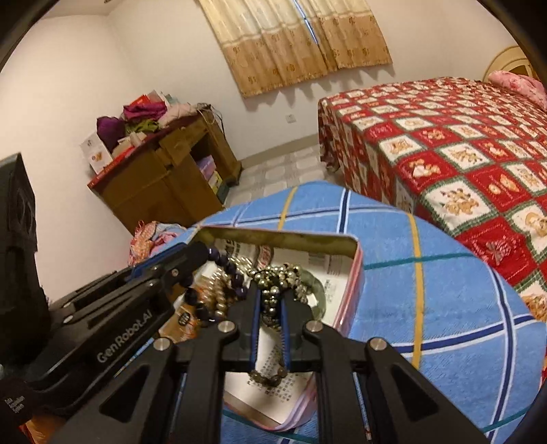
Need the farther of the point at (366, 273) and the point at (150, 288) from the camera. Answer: the point at (366, 273)
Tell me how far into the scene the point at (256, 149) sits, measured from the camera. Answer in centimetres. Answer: about 208cm
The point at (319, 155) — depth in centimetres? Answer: about 177cm
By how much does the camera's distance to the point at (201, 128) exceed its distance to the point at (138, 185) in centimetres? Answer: about 48cm
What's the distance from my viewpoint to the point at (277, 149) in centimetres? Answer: about 205cm
